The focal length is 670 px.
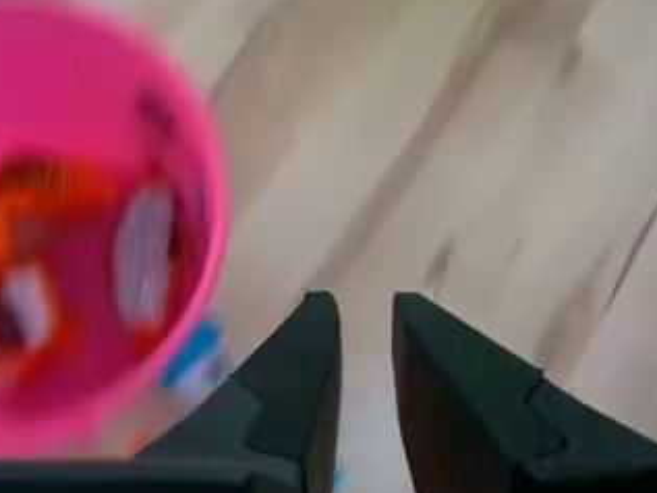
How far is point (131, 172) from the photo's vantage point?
302mm

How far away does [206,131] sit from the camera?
0.213m

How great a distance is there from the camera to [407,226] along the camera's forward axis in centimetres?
33.9

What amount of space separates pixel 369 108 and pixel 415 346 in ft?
0.900

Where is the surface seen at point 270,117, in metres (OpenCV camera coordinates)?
(-0.030, -0.067, 0.340)

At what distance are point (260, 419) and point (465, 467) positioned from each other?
0.078 feet

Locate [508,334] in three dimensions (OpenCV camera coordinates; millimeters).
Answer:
(88, 43, 335)

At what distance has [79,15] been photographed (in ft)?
0.702

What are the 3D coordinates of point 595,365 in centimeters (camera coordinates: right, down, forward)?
(13.1, 5.8, 33.9)

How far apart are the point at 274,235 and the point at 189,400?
0.283 ft

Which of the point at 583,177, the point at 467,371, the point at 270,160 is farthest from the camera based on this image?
the point at 583,177

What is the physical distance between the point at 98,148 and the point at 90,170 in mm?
11

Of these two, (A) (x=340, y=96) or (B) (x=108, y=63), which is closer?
(B) (x=108, y=63)

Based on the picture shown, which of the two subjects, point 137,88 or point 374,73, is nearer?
point 137,88

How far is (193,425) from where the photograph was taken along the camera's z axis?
0.214 feet

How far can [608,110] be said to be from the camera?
37.3 centimetres

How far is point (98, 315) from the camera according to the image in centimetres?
30.0

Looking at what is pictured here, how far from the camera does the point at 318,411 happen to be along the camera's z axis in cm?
6.9

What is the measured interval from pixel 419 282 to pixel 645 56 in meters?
0.195

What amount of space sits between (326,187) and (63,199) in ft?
0.410

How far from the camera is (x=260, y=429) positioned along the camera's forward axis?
64mm

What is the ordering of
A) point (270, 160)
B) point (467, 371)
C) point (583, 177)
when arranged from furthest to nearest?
1. point (583, 177)
2. point (270, 160)
3. point (467, 371)

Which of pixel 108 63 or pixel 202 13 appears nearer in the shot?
pixel 108 63
